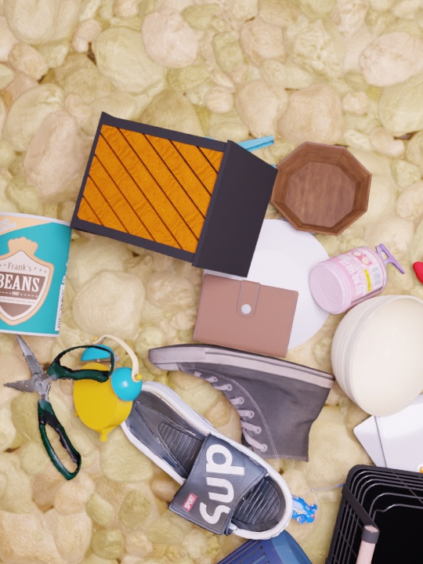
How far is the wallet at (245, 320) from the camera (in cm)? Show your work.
Edges: (198, 307), (293, 325)
Physical span parallel to the image plane ≈ 12.0 cm
Apparent span = √((293 − 198)² + (325 − 307)²) = 97 px
Focal length ≈ 720 px
Depth = focal length × physical span ÷ apparent span = 720 × 12.0 ÷ 97 = 89.1 cm
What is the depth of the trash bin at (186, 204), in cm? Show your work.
Edges: (85, 168), (264, 219)
Physical span parallel to the image plane ≈ 22.3 cm
Apparent span = √((264 − 85)² + (219 − 168)²) = 186 px
Depth = focal length × physical span ÷ apparent span = 720 × 22.3 ÷ 186 = 86.3 cm
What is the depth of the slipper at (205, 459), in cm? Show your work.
Edges: (128, 415), (281, 532)
Physical span parallel to the image plane ≈ 23.2 cm
Apparent span = √((281 − 128)² + (532 − 415)²) = 193 px
Depth = focal length × physical span ÷ apparent span = 720 × 23.2 ÷ 193 = 86.5 cm
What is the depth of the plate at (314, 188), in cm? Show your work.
Edges: (272, 188), (370, 188)
Physical span parallel to the image plane ≈ 12.6 cm
Apparent span = 370 − 272 = 98 px
Depth = focal length × physical span ÷ apparent span = 720 × 12.6 ÷ 98 = 92.6 cm
